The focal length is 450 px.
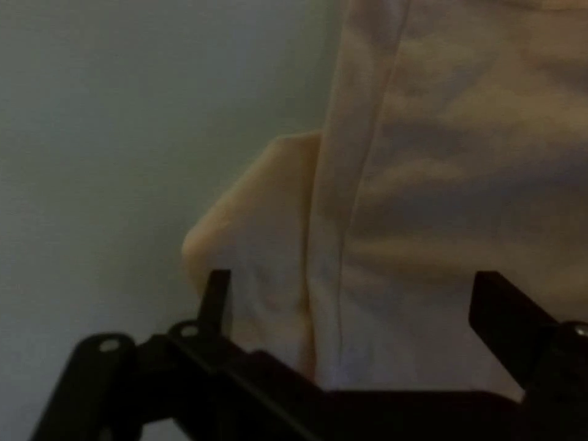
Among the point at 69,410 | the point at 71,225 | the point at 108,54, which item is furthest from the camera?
the point at 71,225

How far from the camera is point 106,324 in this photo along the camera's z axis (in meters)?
0.196

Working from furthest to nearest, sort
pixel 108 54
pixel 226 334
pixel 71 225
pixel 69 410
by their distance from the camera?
pixel 71 225
pixel 108 54
pixel 226 334
pixel 69 410

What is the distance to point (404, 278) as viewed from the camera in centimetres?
17.9

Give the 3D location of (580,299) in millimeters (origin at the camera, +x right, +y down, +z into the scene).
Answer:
(111, 31, 182)

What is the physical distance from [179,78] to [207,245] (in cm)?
6.2

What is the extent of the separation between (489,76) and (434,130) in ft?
0.085

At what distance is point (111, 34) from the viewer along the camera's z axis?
0.502 ft

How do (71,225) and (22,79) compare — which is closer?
(22,79)

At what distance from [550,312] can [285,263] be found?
10.7 cm

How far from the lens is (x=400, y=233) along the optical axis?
0.173 m

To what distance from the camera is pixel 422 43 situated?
0.157 meters

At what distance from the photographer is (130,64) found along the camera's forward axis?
6.17 inches

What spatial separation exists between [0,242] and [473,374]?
20.6cm

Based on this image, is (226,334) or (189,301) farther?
(189,301)

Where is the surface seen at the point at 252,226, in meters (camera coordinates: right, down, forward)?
(-0.016, 0.002, 0.171)

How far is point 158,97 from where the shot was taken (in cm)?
16.1

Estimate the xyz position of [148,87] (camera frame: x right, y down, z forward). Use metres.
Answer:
(-0.052, -0.048, 0.159)

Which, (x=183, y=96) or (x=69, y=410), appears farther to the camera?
(x=183, y=96)

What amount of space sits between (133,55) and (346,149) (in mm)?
82

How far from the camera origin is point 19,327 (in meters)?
0.197

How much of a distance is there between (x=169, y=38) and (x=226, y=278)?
0.085 meters

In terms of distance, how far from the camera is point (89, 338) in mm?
105
